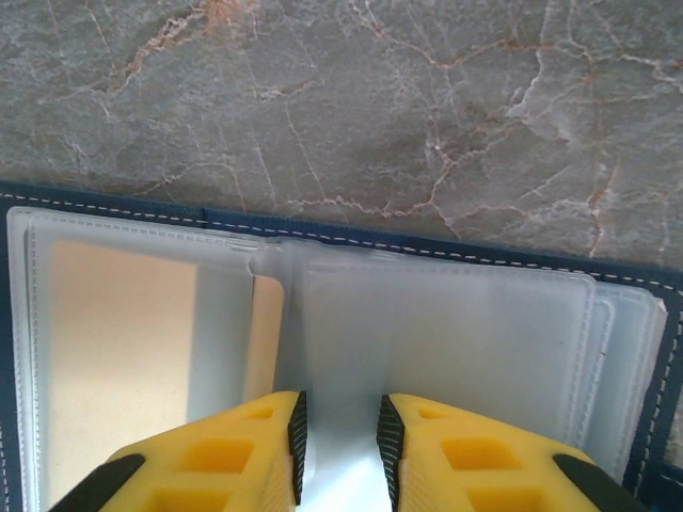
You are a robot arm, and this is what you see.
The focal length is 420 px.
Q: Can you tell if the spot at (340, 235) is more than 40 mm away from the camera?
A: yes
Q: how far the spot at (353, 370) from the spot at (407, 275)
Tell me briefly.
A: Approximately 23 mm.
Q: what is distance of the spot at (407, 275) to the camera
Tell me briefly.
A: 85 mm or so.
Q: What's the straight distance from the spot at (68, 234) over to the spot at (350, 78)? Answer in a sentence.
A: I'd say 71 mm.
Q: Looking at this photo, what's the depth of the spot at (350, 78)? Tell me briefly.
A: 85 mm, roughly.
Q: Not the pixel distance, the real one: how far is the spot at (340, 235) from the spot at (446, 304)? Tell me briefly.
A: Just about 26 mm.
